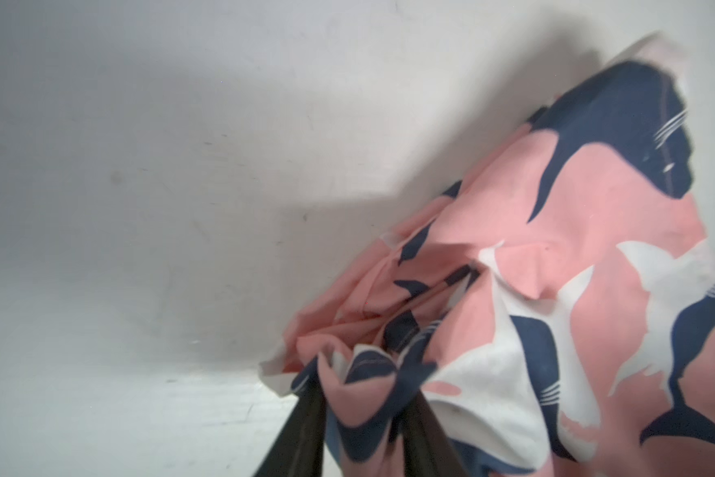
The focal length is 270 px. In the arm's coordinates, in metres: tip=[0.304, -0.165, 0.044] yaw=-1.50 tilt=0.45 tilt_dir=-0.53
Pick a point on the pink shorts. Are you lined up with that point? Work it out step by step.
Pink shorts: pixel (572, 262)
Going straight down, the gripper lands at: (367, 394)
Offset right in the image ≈ 0.107 m
Offset up in the image ≈ 0.037 m
Image right, in the arm's axes = (cos(yaw), sin(yaw)) = (cos(-1.50), sin(-1.50)) = (0.071, -0.997)
Image up, in the arm's axes = (-sin(yaw), cos(yaw)) = (0.997, 0.071)
Move = offset right × image right + offset up × image up = 0.107 × (0.071, -0.997) + 0.037 × (0.997, 0.071) = (0.044, -0.104) m
Target = tip + move = (0.304, -0.165) + (0.044, -0.104) = (0.348, -0.269) m
Distance to move = √(0.044² + (-0.104)²) = 0.113 m
Lined up (within 0.02 m)? 0.113 ≥ 0.02, so no
